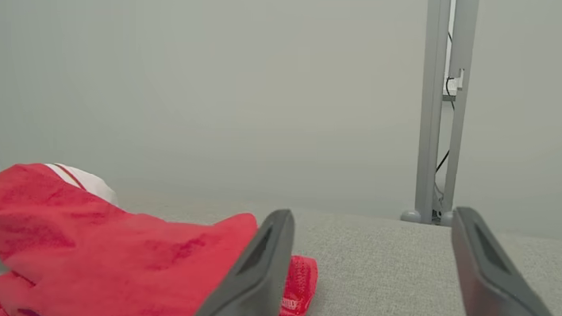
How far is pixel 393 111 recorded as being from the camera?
65.2cm

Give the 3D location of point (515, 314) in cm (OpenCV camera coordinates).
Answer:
(4.2, 2.8, 6.2)

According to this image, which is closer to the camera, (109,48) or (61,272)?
(61,272)

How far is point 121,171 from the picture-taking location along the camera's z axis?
90.5 cm

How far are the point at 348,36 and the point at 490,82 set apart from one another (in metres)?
0.239

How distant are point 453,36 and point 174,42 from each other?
0.481m

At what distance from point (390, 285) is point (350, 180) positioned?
1.395 ft

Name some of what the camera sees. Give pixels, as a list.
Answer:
- thin dark wire (444, 159)

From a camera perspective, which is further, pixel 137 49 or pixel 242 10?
pixel 137 49

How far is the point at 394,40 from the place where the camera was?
24.25 inches

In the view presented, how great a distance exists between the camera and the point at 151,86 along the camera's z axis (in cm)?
80.7

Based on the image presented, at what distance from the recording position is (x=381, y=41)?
62.4 centimetres

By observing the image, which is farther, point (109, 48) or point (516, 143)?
point (109, 48)

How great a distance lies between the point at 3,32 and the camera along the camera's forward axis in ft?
2.903

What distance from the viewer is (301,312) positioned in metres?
0.268

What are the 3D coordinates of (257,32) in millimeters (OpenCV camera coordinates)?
(-35, -208, 696)

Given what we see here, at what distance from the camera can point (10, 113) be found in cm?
95.3

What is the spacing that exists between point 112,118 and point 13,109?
0.241 meters
